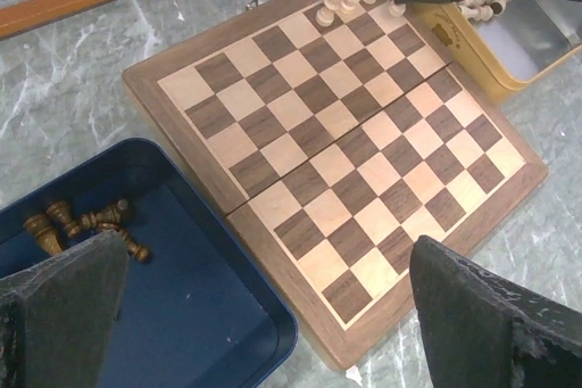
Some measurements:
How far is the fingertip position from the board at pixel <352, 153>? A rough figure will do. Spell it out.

eleven inches

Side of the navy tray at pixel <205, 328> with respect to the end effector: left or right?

left

